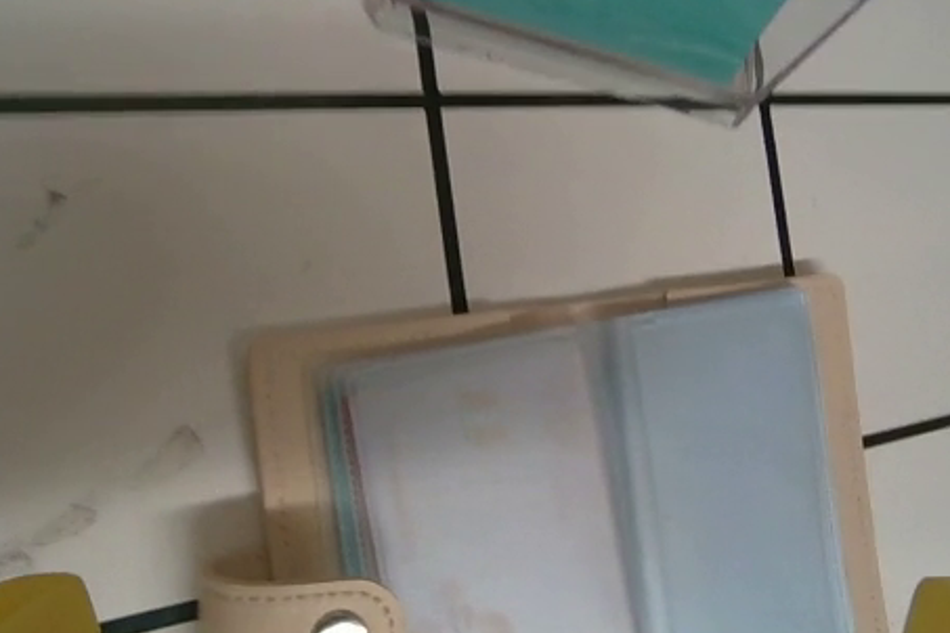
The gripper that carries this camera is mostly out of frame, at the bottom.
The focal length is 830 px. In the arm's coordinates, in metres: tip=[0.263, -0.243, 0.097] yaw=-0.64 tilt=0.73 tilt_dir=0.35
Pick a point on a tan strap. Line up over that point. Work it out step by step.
Tan strap: at (263, 623)
Spot straight below the gripper: (321, 530)
Offset right in the picture ≈ -0.015 m
Offset up in the picture ≈ -0.012 m
Picture right, in the arm's axes = (cos(yaw), sin(yaw)) = (cos(-0.64), sin(-0.64)) = (0.802, -0.597)
Picture up, in the arm's axes = (-sin(yaw), cos(yaw)) = (0.597, 0.802)
Move = offset right * picture right + offset up * picture up = -0.015 * (0.802, -0.597) + (-0.012) * (0.597, 0.802) = (-0.019, -0.001) m
New position = tip + move = (0.263, -0.243) + (-0.019, -0.001) = (0.244, -0.244) m
Length of the move = sqrt((-0.019)^2 + (-0.001)^2) = 0.019 m
Lined up before the move (within 0.02 m)? 0.019 < 0.02, so yes
